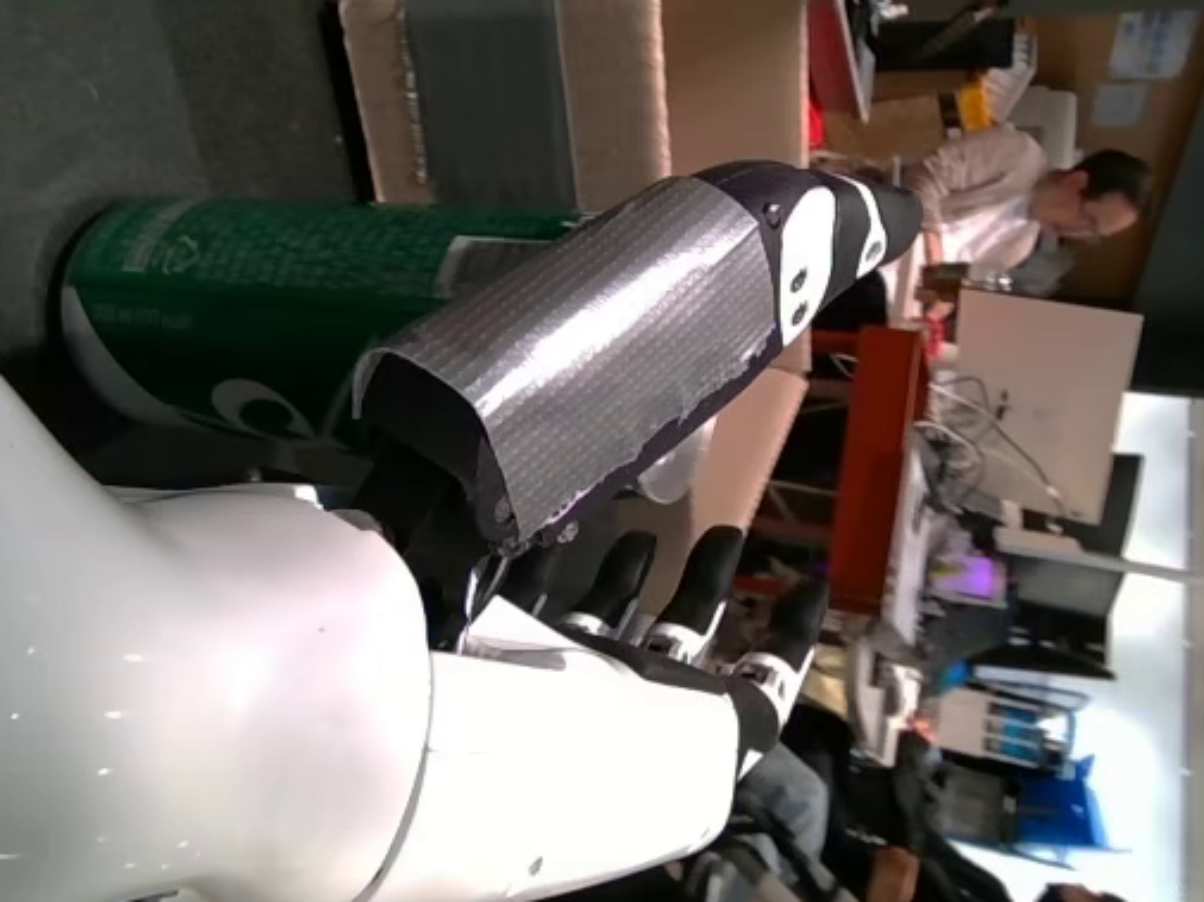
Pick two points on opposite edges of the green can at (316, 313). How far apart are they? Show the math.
True size ≈ 4.7 cm
Edges: (310, 442), (322, 206)
Size in the image = √((322 - 310)² + (442 - 206)²) = 236 px
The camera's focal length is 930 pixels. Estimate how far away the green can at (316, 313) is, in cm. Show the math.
Depth = focal length × true size / size in the image = 930 × 4.7 / 236 = 18.5 cm
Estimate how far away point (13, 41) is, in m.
0.181
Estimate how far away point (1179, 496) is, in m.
4.271
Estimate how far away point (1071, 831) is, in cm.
393.0
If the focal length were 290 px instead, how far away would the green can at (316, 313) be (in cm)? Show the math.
Depth = focal length × true size / size in the image = 290 × 4.7 / 236 = 5.8 cm
